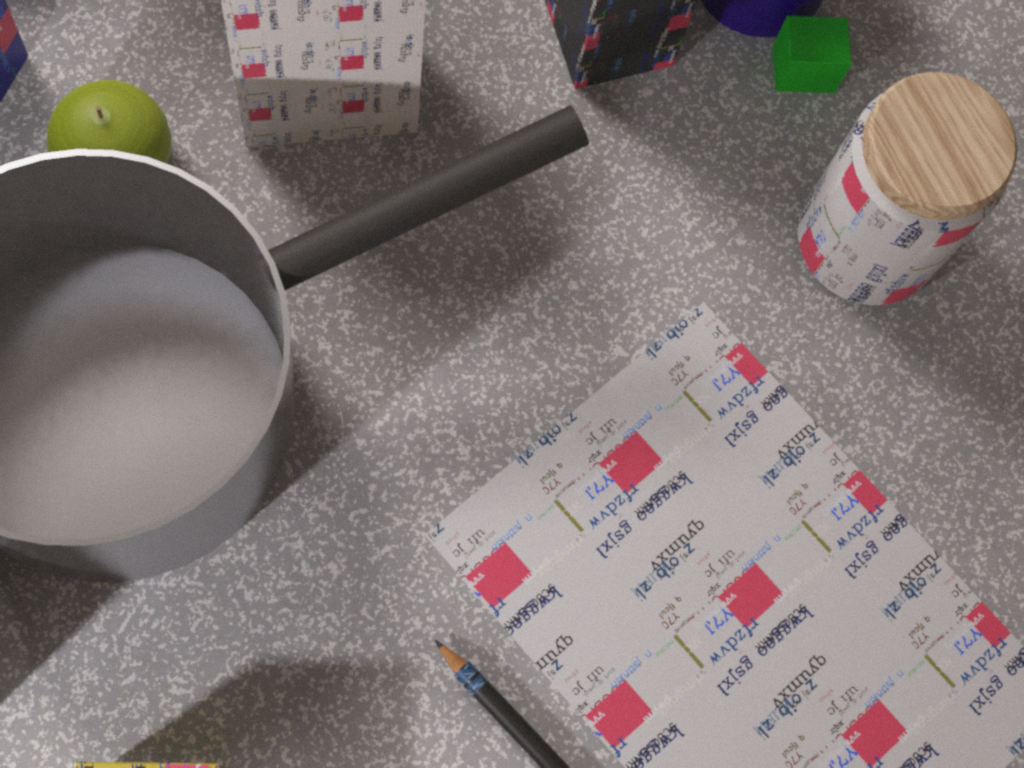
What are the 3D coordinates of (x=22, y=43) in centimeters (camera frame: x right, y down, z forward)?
(-27.9, -19.4, 94.0)

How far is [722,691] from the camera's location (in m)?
0.88

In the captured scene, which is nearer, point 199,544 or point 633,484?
point 199,544

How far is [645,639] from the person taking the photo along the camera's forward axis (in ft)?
2.91

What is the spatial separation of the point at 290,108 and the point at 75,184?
130 mm

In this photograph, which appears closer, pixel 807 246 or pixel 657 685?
pixel 657 685

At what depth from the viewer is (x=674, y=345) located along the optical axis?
936mm

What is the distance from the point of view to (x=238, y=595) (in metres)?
0.88

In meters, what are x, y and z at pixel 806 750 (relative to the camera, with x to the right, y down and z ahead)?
(0.157, 0.195, 0.876)

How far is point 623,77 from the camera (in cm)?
98.2

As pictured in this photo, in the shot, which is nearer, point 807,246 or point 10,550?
point 10,550

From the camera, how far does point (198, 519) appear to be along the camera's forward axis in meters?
0.80

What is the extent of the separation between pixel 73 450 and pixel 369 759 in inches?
9.02

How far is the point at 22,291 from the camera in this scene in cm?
91.0

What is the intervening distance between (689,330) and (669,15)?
17.7cm

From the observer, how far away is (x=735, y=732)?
87.6cm

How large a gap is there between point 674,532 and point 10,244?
1.280ft

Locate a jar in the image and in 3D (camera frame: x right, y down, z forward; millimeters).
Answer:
(907, 187), at (198, -98, 824)
